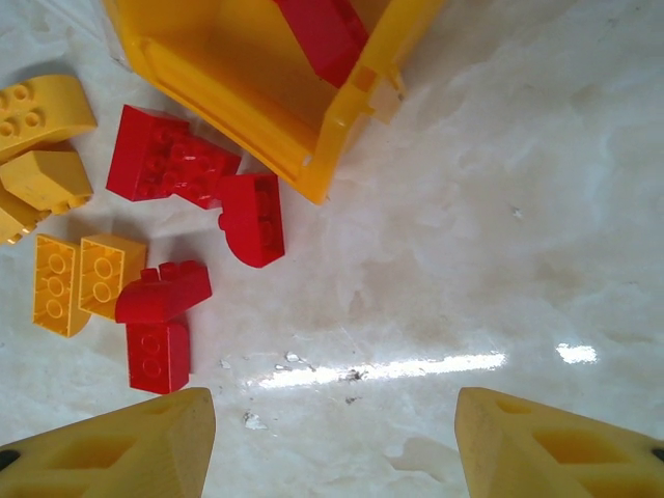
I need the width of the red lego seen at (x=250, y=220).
1.4 inches
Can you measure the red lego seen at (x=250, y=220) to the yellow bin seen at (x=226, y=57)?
3.6 inches
